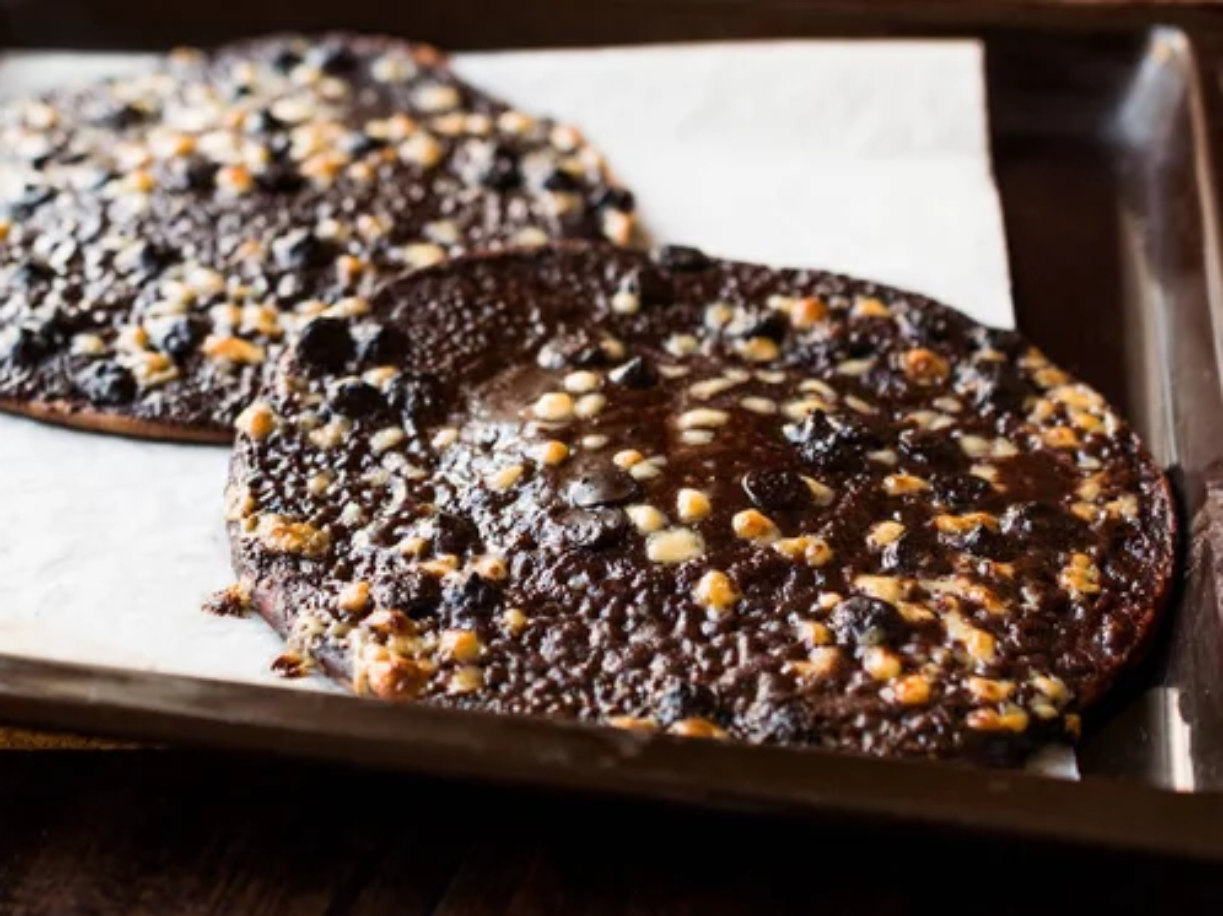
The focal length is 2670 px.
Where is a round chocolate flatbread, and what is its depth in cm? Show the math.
Location: (698, 504)
Edge pixels: (234, 460), (1170, 556)
Size in the image = √((1170 − 234)² + (556 − 460)²) = 941 px
Real size ≈ 20.0 cm
Depth = focal length × real size / size in the image = 2670 × 20.0 / 941 = 56.7 cm
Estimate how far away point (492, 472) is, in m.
0.577
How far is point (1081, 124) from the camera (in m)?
0.724
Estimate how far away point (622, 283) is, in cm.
63.8
